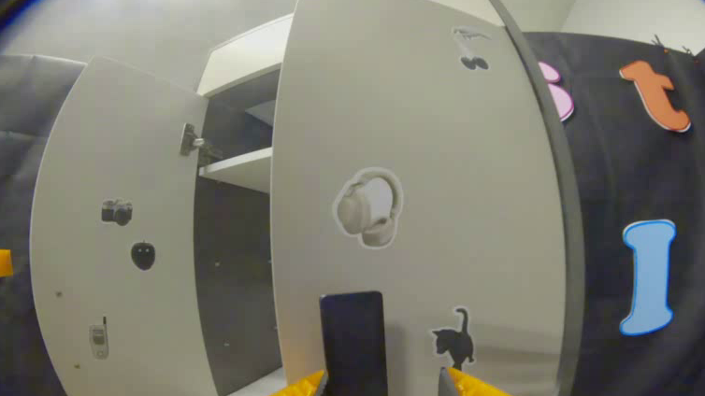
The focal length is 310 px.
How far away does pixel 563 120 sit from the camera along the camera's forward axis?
1.973 ft

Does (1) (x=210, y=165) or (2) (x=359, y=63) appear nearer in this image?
(2) (x=359, y=63)

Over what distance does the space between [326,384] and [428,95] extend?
0.239m

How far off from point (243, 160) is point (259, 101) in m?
0.179

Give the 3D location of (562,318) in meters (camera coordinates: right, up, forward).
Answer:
(0.201, -0.122, 0.213)

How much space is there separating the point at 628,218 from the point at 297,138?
0.741 meters

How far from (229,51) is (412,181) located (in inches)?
20.39

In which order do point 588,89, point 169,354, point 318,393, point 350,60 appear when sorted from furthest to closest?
1. point 588,89
2. point 169,354
3. point 350,60
4. point 318,393

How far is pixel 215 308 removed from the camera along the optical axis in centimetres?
45.4

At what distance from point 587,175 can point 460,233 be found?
592mm

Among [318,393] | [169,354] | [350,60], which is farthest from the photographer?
[169,354]

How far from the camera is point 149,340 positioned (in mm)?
310

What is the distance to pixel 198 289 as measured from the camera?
43.3 centimetres

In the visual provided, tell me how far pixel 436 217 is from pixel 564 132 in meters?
0.194

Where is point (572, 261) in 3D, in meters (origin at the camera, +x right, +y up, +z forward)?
(0.210, -0.060, 0.224)

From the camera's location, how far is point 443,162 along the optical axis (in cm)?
21.7

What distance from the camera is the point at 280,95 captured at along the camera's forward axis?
0.199 meters

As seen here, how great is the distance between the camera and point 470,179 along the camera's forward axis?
0.220 metres

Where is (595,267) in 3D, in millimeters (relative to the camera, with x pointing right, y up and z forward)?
(556, -155, 507)

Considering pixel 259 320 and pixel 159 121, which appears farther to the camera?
pixel 259 320

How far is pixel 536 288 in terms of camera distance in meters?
0.215

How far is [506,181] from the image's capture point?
22.9cm

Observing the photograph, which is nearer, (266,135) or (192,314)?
(192,314)
